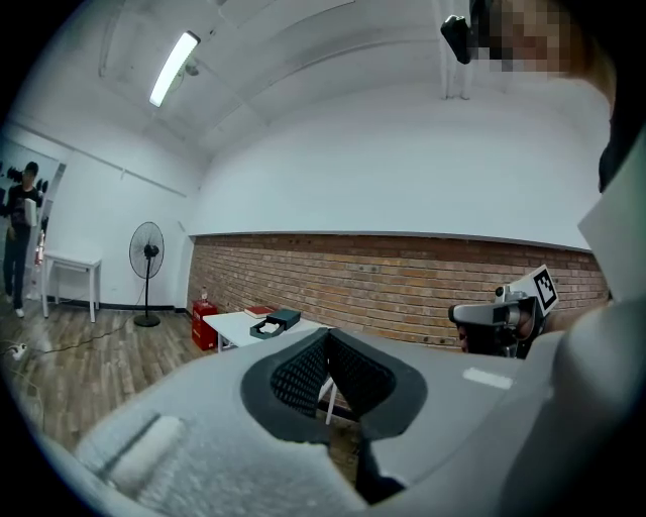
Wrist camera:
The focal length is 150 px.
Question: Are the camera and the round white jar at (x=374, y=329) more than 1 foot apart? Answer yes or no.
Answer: not in frame

Question: How far apart are the surface at (x=443, y=141) and the box at (x=265, y=328) in real space, point to point? A rough figure will do. Don't use digits.
Answer: six feet

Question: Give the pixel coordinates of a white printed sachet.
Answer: not visible

